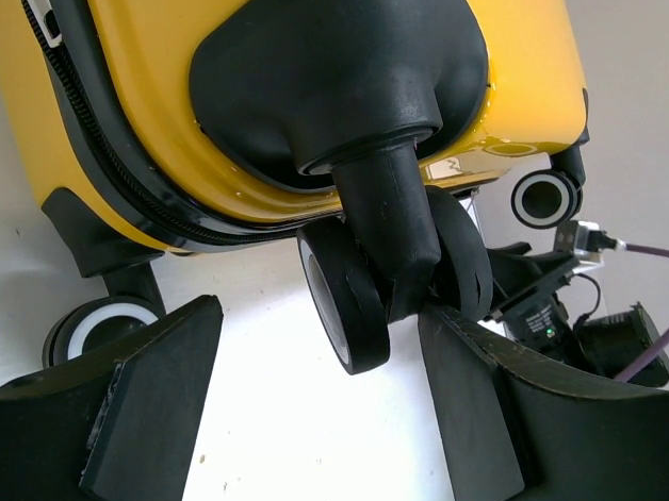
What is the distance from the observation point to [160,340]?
3.92 inches

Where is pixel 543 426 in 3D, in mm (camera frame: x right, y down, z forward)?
(31, 26, 61)

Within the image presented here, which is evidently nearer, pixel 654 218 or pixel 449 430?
pixel 449 430

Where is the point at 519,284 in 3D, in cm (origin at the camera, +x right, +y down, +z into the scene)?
(17.1, 3.2, 38.3)

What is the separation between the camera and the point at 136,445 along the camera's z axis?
0.087m

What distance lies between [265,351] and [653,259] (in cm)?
63.3

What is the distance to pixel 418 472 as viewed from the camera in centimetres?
43.5

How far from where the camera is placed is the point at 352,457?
36.8 centimetres

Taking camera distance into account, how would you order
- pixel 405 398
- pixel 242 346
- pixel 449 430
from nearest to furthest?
pixel 449 430
pixel 242 346
pixel 405 398

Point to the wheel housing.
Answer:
(343, 82)

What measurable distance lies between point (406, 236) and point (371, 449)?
0.315 meters

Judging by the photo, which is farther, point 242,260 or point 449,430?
point 242,260

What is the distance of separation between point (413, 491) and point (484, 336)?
39.6 cm

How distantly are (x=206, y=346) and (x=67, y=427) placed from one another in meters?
0.067

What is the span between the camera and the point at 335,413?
365 mm

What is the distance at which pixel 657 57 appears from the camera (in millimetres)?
606

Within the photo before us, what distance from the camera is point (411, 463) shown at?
0.430 meters

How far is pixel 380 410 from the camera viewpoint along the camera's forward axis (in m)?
0.412
